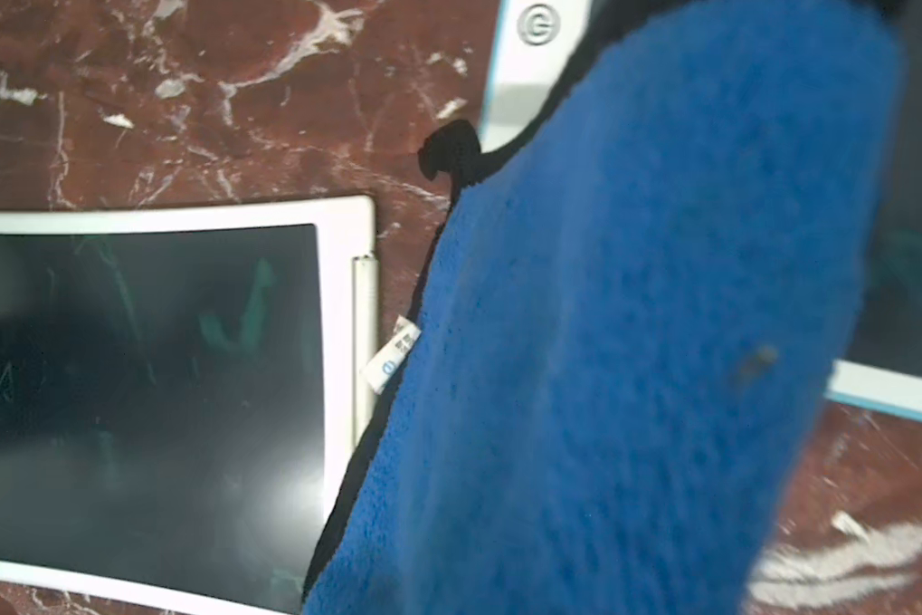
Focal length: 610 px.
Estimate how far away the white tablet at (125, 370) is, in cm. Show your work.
Physical span ~ 15.3 cm
Edge pixels: (122, 212), (131, 601)
Span in pixels = sqrt((131 - 122)**2 + (601 - 212)**2) = 389 px
Distance from the camera = focal length * physical span / span in pixels = 610 * 15.3 / 389 = 24.0 cm
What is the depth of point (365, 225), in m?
0.223
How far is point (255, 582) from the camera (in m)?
0.241
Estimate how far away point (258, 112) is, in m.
0.238
